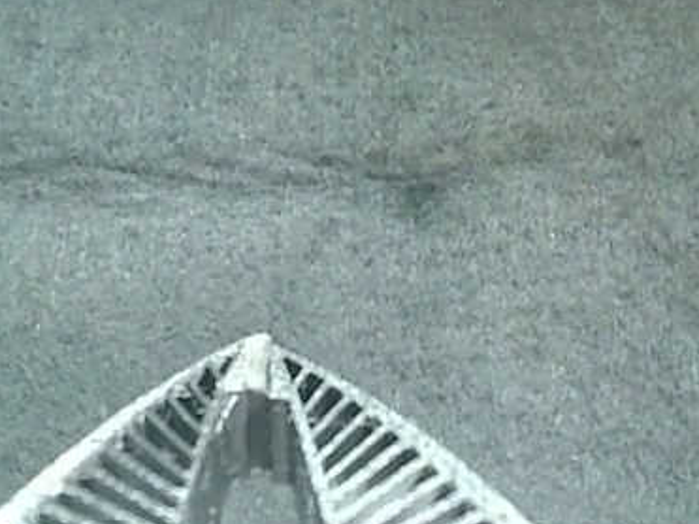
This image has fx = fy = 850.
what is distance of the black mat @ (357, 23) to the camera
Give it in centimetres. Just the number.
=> 20.9
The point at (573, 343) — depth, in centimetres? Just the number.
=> 18.3
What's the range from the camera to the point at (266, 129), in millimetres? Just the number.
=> 195
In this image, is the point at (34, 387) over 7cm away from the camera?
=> Yes
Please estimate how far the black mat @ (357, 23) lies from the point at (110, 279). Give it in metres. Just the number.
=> 0.087
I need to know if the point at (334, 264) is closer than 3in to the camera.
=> No
